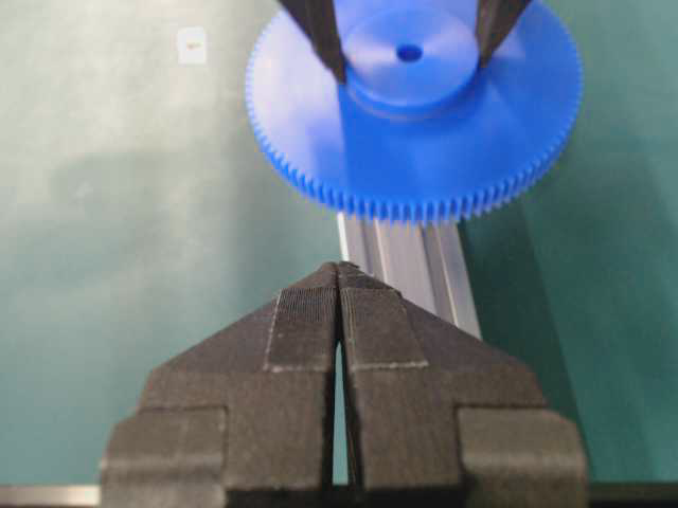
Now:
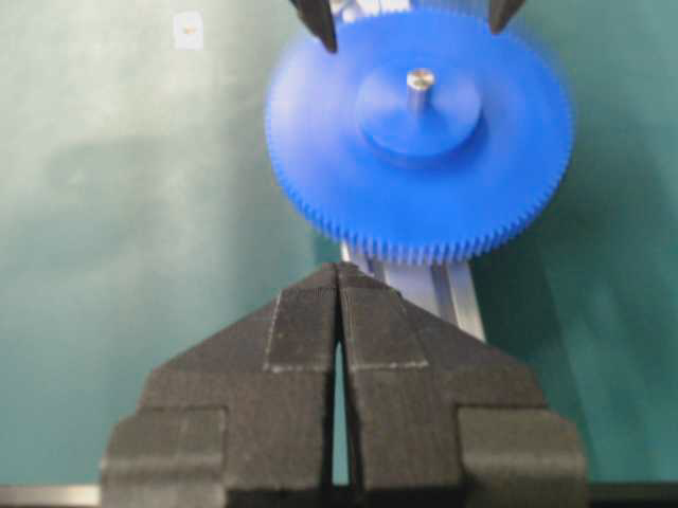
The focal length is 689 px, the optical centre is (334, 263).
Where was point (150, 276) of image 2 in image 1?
[155, 288]
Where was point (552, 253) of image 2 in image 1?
[552, 262]
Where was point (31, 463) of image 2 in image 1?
[36, 473]
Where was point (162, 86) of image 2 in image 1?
[166, 101]
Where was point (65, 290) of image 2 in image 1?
[70, 302]
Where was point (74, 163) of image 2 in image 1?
[79, 177]
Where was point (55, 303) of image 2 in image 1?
[60, 314]
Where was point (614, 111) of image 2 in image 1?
[612, 123]
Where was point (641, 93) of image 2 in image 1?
[638, 105]
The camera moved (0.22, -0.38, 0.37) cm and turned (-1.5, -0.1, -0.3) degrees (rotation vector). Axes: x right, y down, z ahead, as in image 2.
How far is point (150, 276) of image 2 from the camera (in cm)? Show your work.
Match in image 1: (155, 288)
Lens distortion: small
Without the rotation = (155, 288) rotated by (1.5, 0.1, 0.3) degrees = (156, 269)
Disparity in y = 269 - 276 = -7 px, too small to triangulate
Estimated depth ≈ 36.4 cm
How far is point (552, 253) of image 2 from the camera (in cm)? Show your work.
Match in image 1: (552, 262)
Lens distortion: small
Without the rotation = (552, 262) rotated by (1.5, 0.1, 0.3) degrees = (553, 245)
Disparity in y = 245 - 253 = -8 px, too small to triangulate
Estimated depth ≈ 36.2 cm
